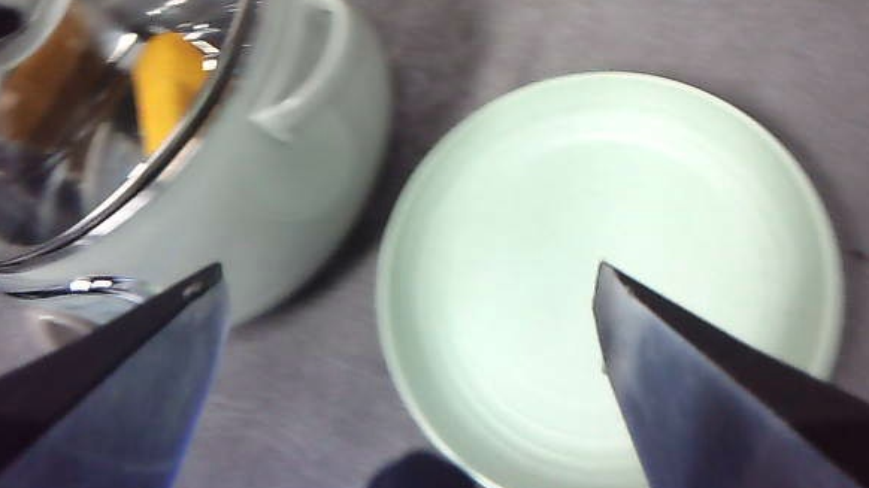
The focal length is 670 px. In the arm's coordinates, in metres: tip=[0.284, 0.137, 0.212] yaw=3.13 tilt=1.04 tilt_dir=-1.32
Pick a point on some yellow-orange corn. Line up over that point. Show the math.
Yellow-orange corn: at (164, 85)
Spot straight below the gripper: (596, 462)
Gap right in the image ≈ -0.204 m
Gap up in the image ≈ 0.202 m
Image right, in the arm's axes = (cos(yaw), sin(yaw)) = (cos(3.13), sin(3.13)) = (-1.000, 0.012)
Image up, in the arm's axes = (-sin(yaw), cos(yaw)) = (-0.012, -1.000)
Move = gap right * image right + gap up * image up = -0.204 * (-1.000, 0.012) + 0.202 * (-0.012, -1.000) = (0.202, -0.204) m
Target = tip + move = (0.284, 0.137) + (0.202, -0.204) = (0.486, -0.067) m
Length of the move = sqrt(0.202^2 + (-0.204)^2) = 0.287 m
Lined up already (within 0.02 m)? 0.287 >= 0.02, so no
